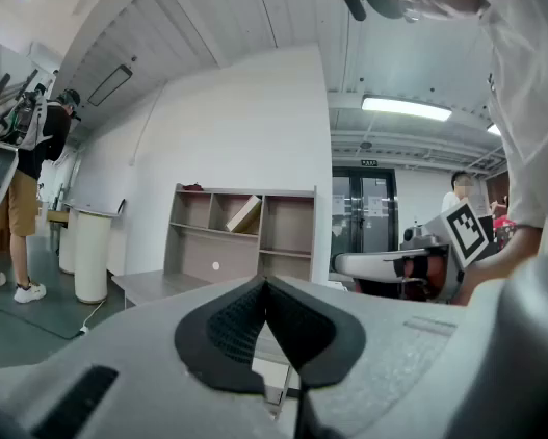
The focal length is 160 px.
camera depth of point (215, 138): 104 cm.
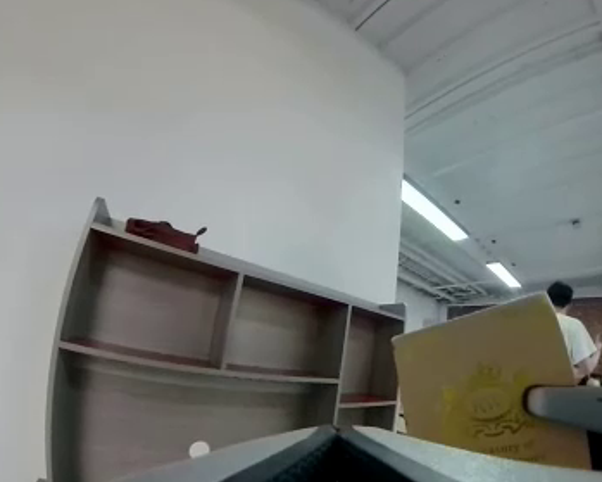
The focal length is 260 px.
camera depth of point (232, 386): 58 cm.
